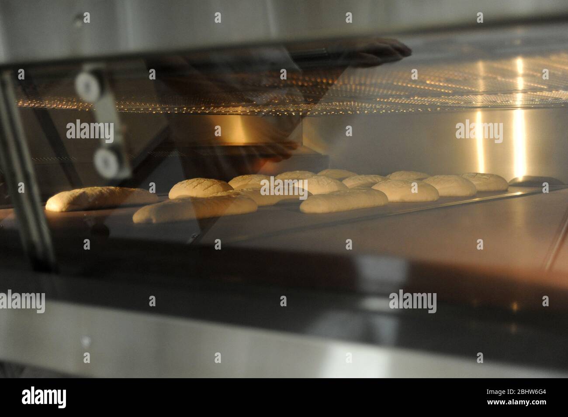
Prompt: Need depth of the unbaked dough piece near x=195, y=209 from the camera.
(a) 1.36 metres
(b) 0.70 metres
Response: a

